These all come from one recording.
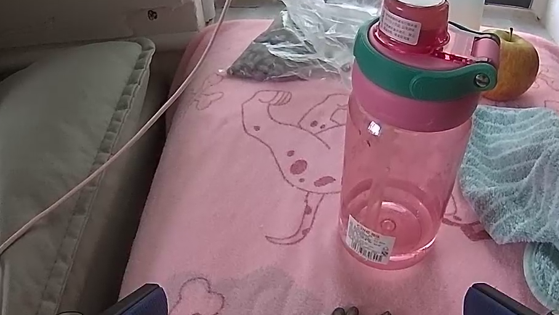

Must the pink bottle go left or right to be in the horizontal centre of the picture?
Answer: Left.
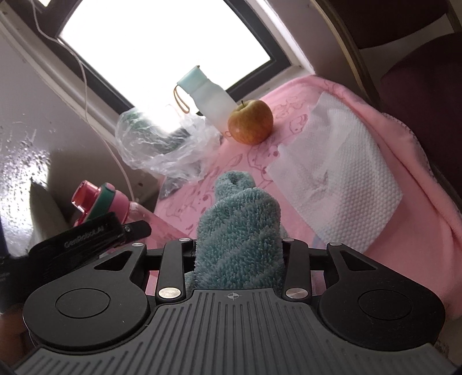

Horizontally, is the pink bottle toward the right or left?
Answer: Left.
